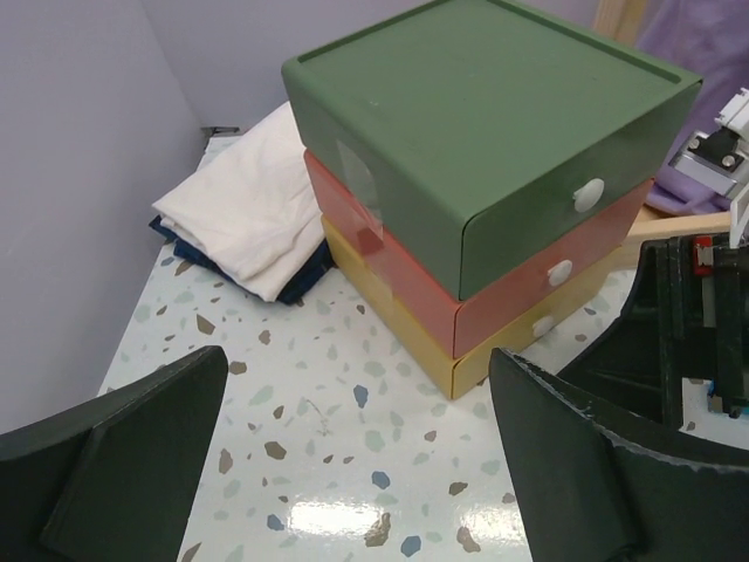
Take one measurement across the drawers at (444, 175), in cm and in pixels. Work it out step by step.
True span ≈ 29.3 cm
Endpoints: (334, 259), (617, 44)
Apparent span = sqrt((617 - 334)^2 + (259 - 44)^2) = 355 px
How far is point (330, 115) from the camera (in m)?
0.286
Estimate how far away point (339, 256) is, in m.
0.461
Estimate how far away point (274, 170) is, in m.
0.530
